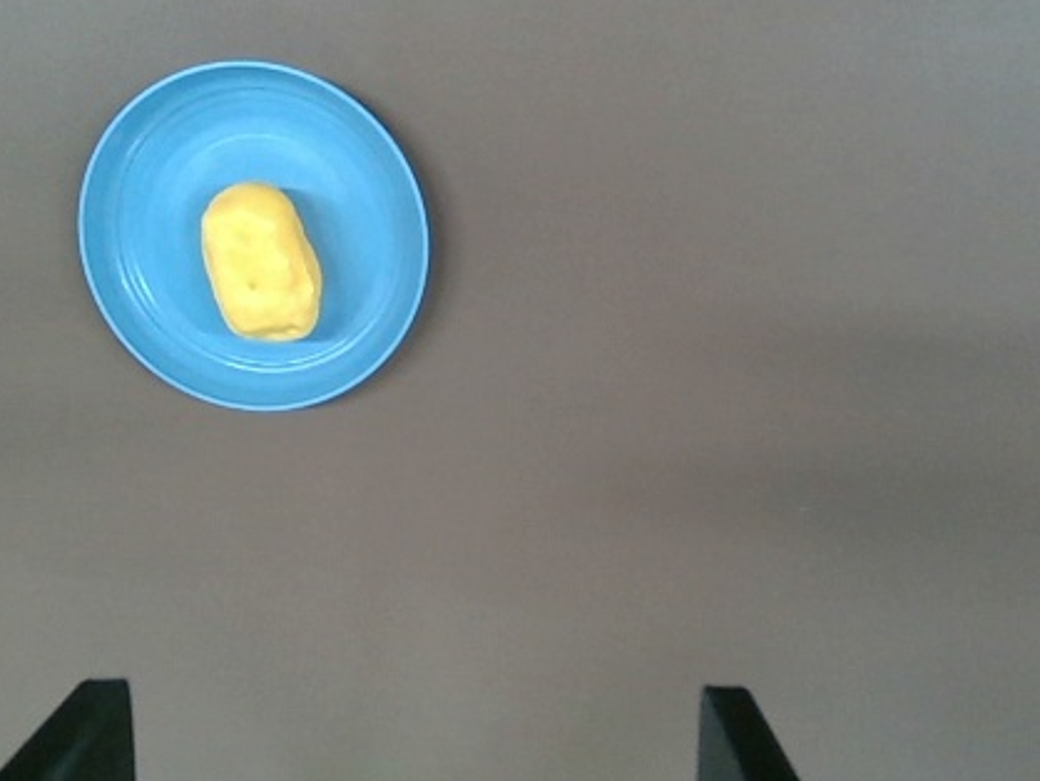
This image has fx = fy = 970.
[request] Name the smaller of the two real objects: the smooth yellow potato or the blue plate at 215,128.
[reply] smooth yellow potato
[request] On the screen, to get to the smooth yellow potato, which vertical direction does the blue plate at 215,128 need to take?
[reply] down
